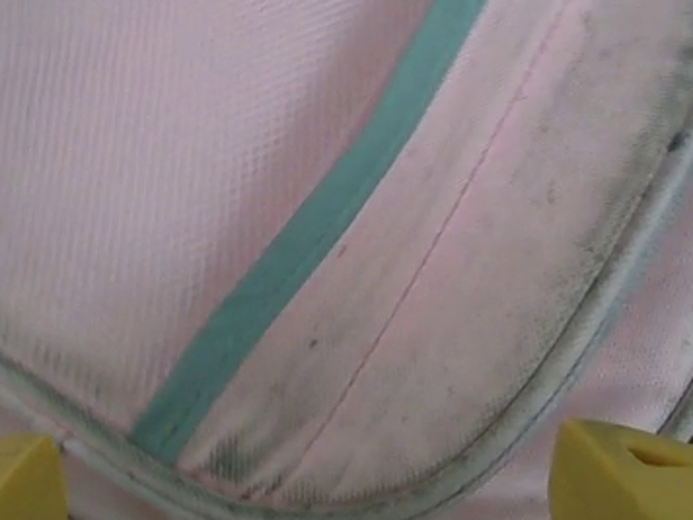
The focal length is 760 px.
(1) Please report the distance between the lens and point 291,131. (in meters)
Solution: Depth: 0.150 meters.
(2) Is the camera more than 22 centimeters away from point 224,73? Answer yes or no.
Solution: no
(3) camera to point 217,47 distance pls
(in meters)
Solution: Somewhere near 0.150 meters.
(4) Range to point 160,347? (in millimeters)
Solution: It's roughly 144 millimeters from the lens.
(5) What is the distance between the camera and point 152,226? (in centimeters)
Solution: About 14.6 centimeters.
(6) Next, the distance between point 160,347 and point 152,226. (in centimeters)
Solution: Just about 2.3 centimeters.
